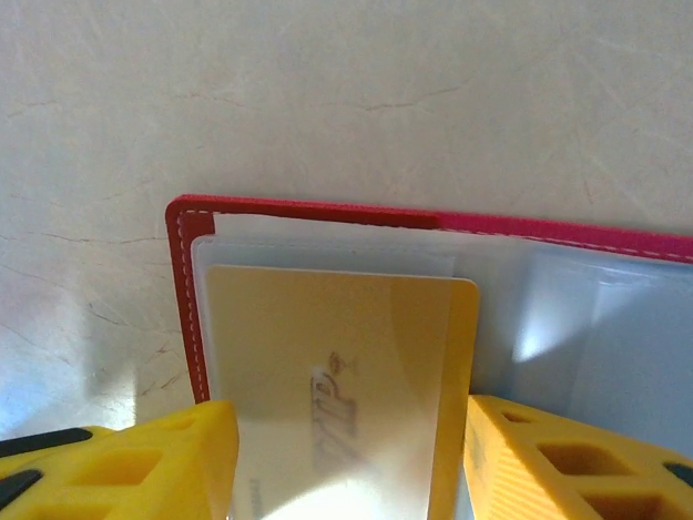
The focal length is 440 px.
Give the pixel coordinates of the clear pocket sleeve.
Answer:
(324,252)

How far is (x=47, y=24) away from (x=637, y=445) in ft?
0.466

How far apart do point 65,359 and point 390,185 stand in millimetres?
116

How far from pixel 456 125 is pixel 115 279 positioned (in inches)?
3.71

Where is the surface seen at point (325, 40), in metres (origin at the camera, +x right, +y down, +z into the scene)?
(-0.004, -0.040, 0.080)

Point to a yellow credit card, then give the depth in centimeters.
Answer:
(335, 379), 9.3 centimeters

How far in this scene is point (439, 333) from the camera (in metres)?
0.086

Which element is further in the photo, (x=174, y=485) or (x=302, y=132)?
(x=302, y=132)

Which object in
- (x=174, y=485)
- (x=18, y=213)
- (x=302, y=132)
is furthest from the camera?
(x=18, y=213)

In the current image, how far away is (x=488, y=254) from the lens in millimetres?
84

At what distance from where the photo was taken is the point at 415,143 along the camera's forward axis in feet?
0.266

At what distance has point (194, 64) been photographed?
89 millimetres

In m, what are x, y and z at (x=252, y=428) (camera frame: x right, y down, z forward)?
(-0.022, 0.039, 0.101)

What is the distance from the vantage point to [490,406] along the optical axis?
0.083m

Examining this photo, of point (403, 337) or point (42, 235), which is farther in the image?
point (42, 235)

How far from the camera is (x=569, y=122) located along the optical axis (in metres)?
0.073

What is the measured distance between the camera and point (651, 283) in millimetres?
76

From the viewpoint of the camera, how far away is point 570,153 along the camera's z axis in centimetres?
7.4

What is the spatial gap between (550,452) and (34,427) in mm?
165
